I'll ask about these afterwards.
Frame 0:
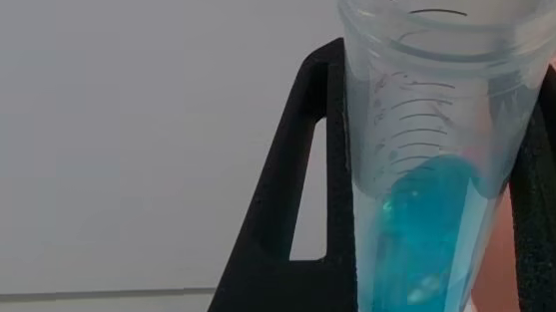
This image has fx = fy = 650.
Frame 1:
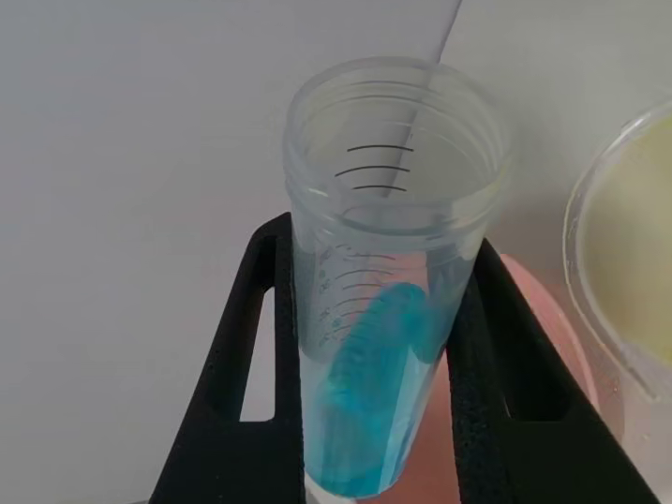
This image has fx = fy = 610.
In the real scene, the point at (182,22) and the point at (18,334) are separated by 0.163 m, point to point.
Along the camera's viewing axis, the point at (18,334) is 0.279 m out.
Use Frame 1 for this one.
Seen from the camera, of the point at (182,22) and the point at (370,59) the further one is the point at (370,59).
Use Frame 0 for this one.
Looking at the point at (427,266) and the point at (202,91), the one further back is the point at (202,91).
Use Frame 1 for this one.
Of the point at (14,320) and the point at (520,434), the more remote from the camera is the point at (14,320).
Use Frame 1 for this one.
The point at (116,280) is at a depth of 0.299 m.
